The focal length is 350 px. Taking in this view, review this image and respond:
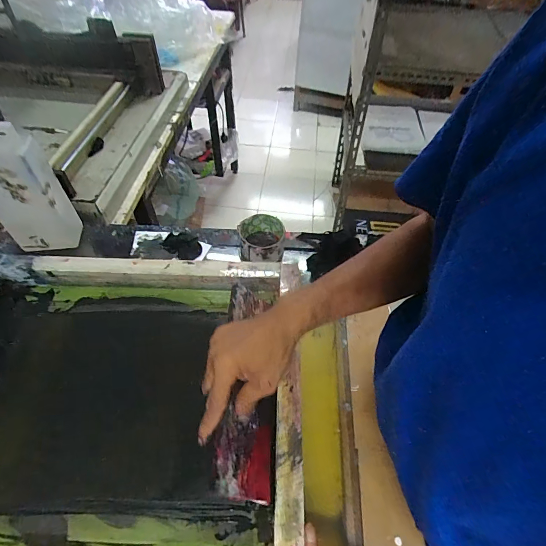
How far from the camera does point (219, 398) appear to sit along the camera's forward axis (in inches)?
13.77

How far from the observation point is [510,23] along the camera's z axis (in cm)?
136.5

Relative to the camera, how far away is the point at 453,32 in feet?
4.216

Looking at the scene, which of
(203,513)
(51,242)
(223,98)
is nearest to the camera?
(203,513)

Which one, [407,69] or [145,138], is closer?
[145,138]

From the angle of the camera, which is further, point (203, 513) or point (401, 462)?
point (203, 513)

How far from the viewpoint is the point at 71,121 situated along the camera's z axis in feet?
3.018

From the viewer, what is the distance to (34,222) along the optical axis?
1.841 ft

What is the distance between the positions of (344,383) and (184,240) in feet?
1.219

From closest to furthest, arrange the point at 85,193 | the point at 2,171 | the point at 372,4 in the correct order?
the point at 2,171 → the point at 85,193 → the point at 372,4

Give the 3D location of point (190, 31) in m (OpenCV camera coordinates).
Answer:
(-0.269, -0.789, 1.128)

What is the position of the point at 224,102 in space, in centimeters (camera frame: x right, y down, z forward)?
(-21.5, -76.1, 153.7)

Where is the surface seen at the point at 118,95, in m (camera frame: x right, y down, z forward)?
(-0.376, -0.431, 0.840)

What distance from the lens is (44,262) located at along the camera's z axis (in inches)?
21.09

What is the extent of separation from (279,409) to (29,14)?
1059 mm

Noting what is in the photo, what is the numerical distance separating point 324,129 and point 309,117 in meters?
0.260

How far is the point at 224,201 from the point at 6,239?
51.26 inches

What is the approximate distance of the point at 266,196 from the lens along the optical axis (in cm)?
201.2

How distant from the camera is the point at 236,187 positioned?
190.0 cm

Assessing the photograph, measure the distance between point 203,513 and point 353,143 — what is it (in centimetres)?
120.1

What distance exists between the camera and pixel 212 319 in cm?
53.1

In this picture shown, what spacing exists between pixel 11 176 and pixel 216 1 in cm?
243.2

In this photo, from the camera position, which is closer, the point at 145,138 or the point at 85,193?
the point at 85,193
